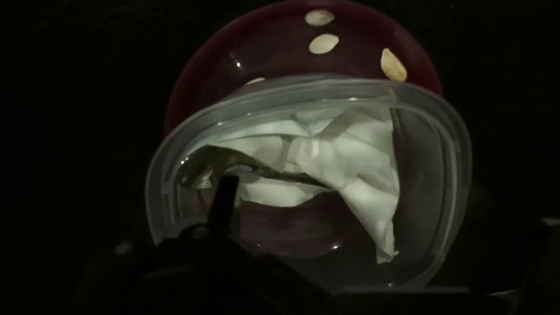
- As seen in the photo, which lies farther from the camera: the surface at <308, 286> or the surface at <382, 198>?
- The surface at <382, 198>.
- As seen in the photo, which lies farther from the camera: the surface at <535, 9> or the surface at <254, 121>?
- The surface at <535, 9>.
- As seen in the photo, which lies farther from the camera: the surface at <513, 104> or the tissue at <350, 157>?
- The surface at <513, 104>.
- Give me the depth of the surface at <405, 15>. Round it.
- 0.28m.
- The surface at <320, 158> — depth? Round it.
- 0.27m.
